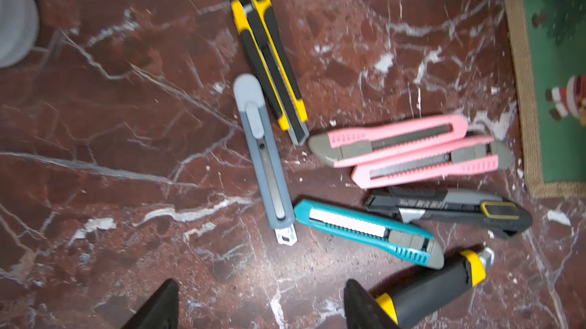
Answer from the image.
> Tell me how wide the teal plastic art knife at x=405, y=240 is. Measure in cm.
Best guess: 2.8 centimeters.
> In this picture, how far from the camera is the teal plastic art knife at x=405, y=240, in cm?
Maybe 22.7 centimeters.
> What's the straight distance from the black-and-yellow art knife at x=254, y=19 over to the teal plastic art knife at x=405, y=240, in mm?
251 millimeters
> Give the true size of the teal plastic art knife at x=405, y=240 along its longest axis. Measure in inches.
Probably 6.1 inches.
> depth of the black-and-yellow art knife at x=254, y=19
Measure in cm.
The camera is 21.4 centimeters from the black-and-yellow art knife at x=254, y=19.
